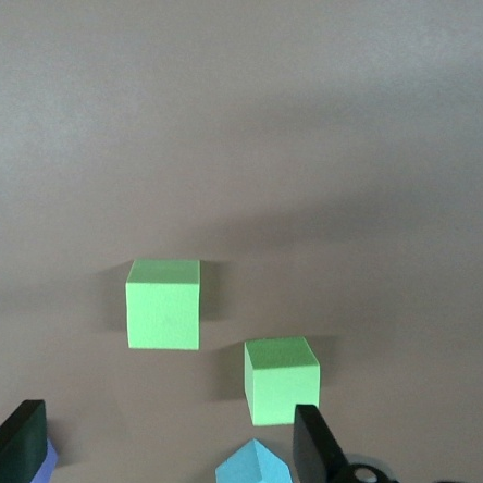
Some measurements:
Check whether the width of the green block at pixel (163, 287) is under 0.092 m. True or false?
True.
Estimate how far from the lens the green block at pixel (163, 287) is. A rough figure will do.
About 0.34 m.
